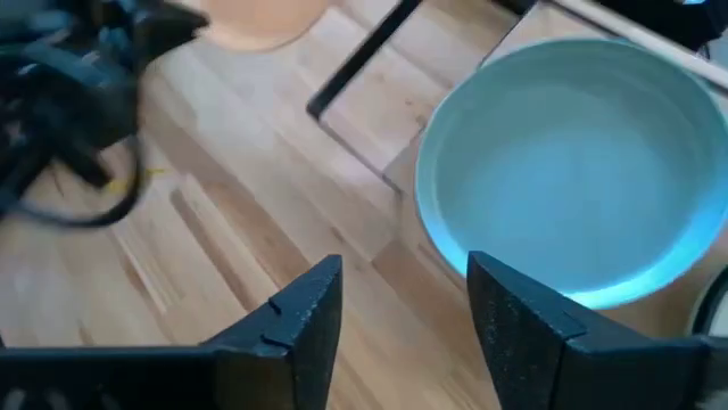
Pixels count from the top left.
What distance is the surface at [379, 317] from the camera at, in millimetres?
348 millimetres
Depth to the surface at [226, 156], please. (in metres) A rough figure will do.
0.45 metres
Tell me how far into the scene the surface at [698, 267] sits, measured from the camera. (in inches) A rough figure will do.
9 inches
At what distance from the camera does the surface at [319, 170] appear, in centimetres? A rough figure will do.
40 centimetres
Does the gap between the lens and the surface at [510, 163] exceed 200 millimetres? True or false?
True
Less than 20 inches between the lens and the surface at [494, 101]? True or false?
True
